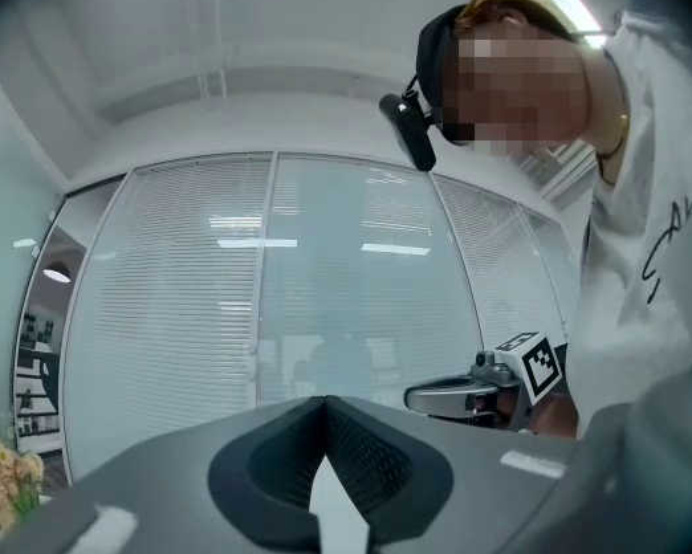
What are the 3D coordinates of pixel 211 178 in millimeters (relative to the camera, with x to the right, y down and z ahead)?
(-819, -638, 1033)

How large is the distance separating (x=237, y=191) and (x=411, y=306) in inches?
44.48

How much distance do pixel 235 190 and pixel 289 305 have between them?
78.0 cm

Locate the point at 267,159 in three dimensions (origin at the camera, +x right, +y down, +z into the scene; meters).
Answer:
(-0.505, -0.789, 1.177)

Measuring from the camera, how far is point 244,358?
2.199 ft

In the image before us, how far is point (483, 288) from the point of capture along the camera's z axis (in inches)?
43.55

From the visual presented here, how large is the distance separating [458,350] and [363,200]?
3.165 feet

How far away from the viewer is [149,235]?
2.597ft

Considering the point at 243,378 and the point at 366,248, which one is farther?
the point at 366,248

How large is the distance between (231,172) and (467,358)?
5.622 ft

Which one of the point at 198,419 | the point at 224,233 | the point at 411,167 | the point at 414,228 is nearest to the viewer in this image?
the point at 198,419

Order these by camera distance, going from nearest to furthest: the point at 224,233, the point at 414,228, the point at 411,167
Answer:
the point at 224,233, the point at 414,228, the point at 411,167

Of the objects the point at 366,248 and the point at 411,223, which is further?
the point at 411,223

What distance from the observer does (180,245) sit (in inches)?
31.94

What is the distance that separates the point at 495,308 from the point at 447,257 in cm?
43.6

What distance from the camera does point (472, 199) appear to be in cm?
150.1

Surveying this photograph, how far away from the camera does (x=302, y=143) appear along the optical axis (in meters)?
1.294

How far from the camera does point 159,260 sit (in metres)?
0.755

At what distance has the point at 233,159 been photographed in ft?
3.725

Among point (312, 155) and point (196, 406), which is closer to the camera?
point (196, 406)

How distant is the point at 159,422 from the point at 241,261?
31.08 inches

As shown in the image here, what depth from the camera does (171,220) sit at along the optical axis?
2.814 feet

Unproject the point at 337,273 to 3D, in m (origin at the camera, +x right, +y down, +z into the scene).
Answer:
(-0.039, -0.016, 0.912)
